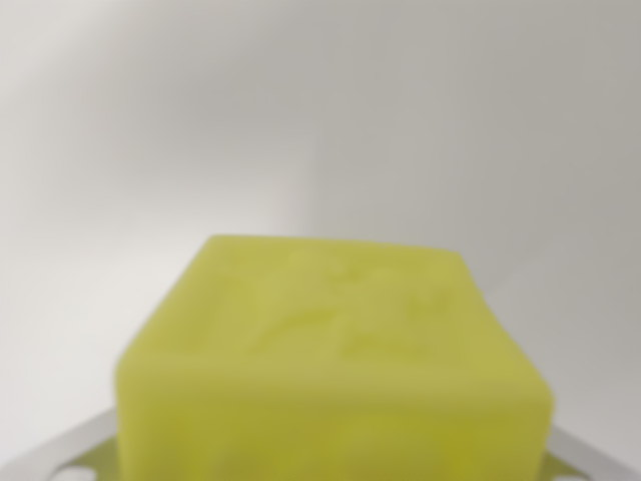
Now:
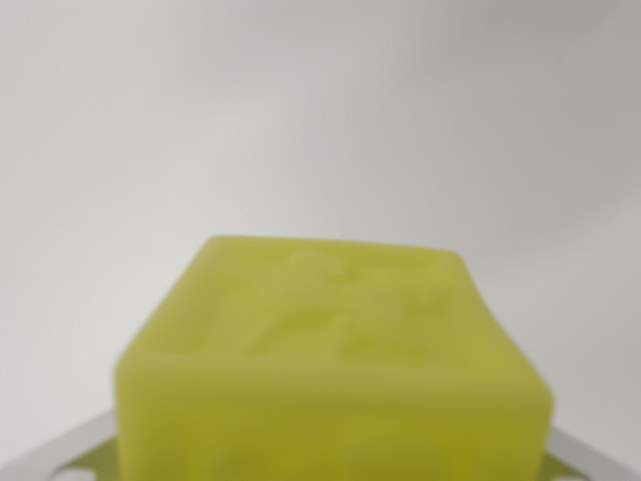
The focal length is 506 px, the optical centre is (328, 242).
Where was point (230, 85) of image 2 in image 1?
[126, 83]
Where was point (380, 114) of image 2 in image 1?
[424, 139]
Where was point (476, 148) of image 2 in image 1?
[606, 203]
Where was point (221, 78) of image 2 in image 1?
[107, 69]
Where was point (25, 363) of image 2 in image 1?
out of view
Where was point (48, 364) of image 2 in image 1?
out of view
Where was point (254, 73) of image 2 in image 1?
[173, 59]
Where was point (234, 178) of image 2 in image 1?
[145, 260]
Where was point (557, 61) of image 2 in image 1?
out of view
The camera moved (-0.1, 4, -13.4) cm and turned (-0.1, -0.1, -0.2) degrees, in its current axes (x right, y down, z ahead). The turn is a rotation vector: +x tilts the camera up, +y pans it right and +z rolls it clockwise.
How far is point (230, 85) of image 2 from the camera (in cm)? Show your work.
In image 1: (126, 83)
Lens distortion: small
Without the rotation = (126, 83) rotated by (0.1, 0.1, 0.2) degrees = (127, 81)
Disparity in x = 127 - 230 = -103 px
Pixels from centre = 127 - 328 = -201 px
Depth = (focal length · move right - pixels from centre · move ahead) / disparity = (506 · (-0.1) - (-201) · (-13.4)) / (-103) = (-50.6 - 2693.4) / (-103) = -2744 / (-103) = 26.6 cm
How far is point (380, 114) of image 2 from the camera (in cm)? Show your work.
In image 1: (424, 139)
Lens distortion: small
Without the rotation = (424, 139) rotated by (0.1, 0.1, 0.2) degrees = (425, 138)
Disparity in x = 425 - 380 = 45 px
Pixels from centre = 425 - 328 = 97 px
Depth = (focal length · move right - pixels from centre · move ahead) / disparity = (506 · (-0.1) - 97 · (-13.4)) / 45 = (-50.6 - (-1299.8)) / 45 = 1249.2 / 45 = 27.8 cm
